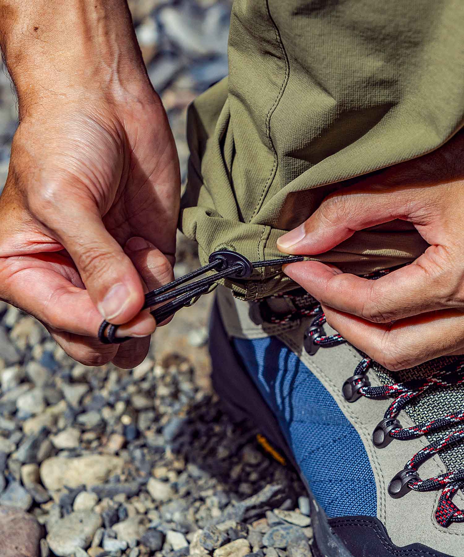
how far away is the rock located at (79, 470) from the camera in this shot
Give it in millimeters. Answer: 463 mm
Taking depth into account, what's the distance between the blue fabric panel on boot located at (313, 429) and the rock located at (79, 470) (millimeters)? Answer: 148 mm
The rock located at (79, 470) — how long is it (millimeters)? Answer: 50 mm
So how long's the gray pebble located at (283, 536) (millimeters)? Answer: 22 mm
